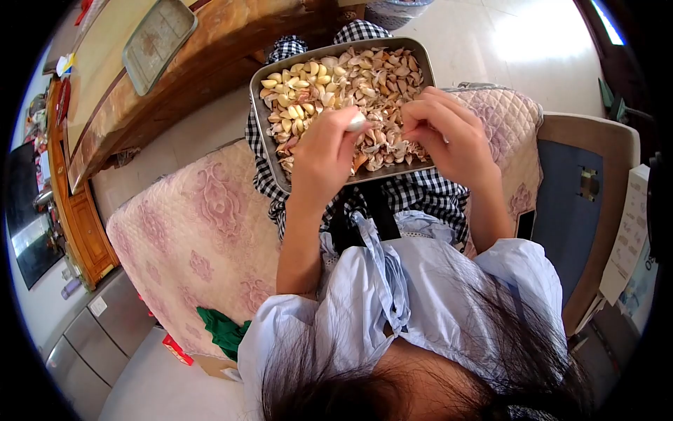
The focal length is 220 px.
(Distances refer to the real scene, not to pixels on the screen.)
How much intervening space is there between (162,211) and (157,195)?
1.93 inches

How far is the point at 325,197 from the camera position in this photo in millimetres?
219

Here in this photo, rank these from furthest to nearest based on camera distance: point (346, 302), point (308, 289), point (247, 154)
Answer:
point (247, 154) > point (308, 289) > point (346, 302)

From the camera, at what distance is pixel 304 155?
0.574ft

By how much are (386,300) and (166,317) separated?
109.4 cm

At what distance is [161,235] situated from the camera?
514 millimetres

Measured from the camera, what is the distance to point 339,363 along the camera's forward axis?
15.7 cm

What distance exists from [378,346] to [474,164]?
0.180 meters

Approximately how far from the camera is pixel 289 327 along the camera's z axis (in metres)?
0.194

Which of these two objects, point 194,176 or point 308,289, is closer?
point 308,289

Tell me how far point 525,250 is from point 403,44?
31.5 cm

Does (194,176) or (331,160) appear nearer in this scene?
(331,160)

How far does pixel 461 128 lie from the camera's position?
0.131 metres

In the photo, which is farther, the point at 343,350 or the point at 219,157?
the point at 219,157

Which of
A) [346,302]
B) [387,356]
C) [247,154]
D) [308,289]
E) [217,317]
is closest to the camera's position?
[387,356]

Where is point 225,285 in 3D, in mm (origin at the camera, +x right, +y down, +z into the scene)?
(-334, 235, 561)

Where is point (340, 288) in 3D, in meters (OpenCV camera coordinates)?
(0.005, 0.088, 0.224)

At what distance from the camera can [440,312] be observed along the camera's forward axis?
0.173 m

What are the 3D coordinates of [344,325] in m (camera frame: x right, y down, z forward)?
(0.008, 0.113, 0.187)

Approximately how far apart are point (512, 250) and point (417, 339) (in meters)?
0.150

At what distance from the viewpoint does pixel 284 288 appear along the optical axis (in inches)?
12.40

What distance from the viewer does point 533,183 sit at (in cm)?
39.3

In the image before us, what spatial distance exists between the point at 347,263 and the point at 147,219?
2.180ft
